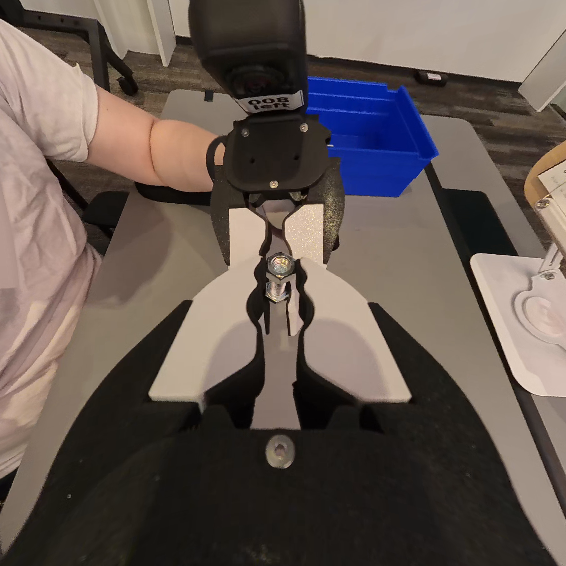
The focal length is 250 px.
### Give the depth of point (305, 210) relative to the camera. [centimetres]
16.7 cm

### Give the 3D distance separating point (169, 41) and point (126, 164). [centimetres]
253.7 cm

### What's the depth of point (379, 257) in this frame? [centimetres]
41.7 cm

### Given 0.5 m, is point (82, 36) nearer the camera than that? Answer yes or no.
No

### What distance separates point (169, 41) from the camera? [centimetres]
198.3 cm

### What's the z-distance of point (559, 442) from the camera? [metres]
0.313 m

